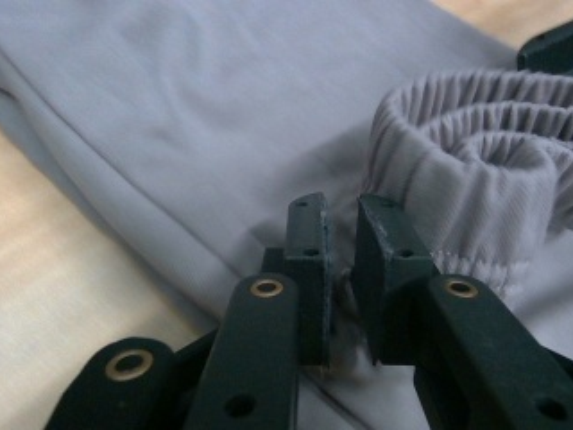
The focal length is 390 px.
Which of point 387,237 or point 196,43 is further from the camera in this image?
point 196,43

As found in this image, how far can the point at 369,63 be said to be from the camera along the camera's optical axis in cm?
18.7

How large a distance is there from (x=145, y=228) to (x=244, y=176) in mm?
35

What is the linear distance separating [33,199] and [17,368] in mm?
51

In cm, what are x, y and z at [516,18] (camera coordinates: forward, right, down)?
(24.7, 15.2, -12.9)

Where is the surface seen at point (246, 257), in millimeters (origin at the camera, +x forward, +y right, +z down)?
(101, -10, 11)

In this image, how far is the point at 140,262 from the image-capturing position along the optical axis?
0.123 m

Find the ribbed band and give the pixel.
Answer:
(505, 135)

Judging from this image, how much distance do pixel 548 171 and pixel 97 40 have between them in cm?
16.2

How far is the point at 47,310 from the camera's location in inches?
4.39

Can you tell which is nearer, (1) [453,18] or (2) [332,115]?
(2) [332,115]

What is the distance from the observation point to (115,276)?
11.9 cm

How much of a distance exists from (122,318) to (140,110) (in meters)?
0.069

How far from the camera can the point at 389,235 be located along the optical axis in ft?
0.274

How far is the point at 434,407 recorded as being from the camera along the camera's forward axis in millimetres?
67

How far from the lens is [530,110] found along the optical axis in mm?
116

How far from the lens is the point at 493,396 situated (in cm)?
4.6

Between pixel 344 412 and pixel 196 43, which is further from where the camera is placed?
pixel 196 43
